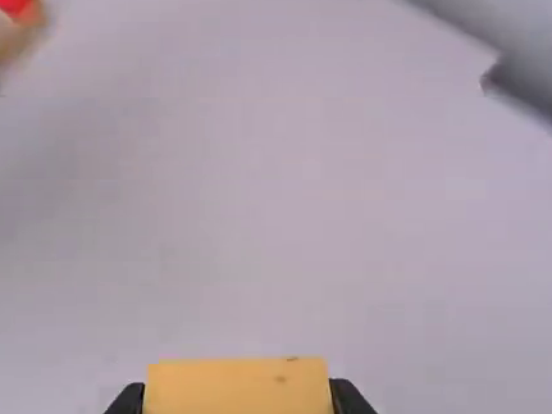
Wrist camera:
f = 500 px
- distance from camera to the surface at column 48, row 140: 16.2 inches
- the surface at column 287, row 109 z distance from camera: 15.3 inches
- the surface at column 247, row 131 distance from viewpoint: 15.2 inches
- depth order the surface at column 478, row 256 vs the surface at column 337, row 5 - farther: the surface at column 337, row 5
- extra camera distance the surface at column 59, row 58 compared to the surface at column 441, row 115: 3.0 inches
